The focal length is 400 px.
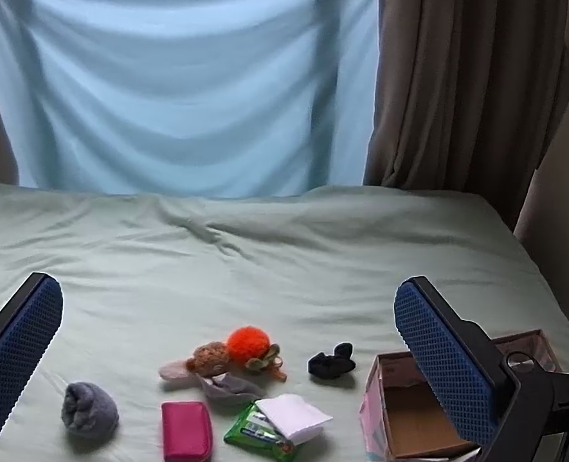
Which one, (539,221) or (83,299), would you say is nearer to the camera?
(83,299)

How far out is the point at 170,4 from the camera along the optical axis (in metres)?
0.92

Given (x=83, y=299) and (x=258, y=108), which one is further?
(x=258, y=108)

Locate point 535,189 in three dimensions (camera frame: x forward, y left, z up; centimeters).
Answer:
(104.7, -78.0, 9.4)

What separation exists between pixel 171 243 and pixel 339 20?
74.9cm

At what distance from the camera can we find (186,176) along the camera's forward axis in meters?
1.24

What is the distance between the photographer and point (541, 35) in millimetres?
836

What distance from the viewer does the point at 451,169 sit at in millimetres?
1107

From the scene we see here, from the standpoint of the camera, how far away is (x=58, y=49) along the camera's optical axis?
95.9cm

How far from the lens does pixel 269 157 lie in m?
1.23

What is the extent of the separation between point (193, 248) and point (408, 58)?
66.9 cm

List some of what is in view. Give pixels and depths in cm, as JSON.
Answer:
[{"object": "cardboard box", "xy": [417, 427], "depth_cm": 55.7}]

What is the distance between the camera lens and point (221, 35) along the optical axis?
98.9 centimetres

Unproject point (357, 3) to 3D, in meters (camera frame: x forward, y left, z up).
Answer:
(0.961, -0.223, 0.619)

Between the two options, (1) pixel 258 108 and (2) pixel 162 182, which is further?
(2) pixel 162 182

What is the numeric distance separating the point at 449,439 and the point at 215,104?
3.373ft

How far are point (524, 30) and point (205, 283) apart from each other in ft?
3.42

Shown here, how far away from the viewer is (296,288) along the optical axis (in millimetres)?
811
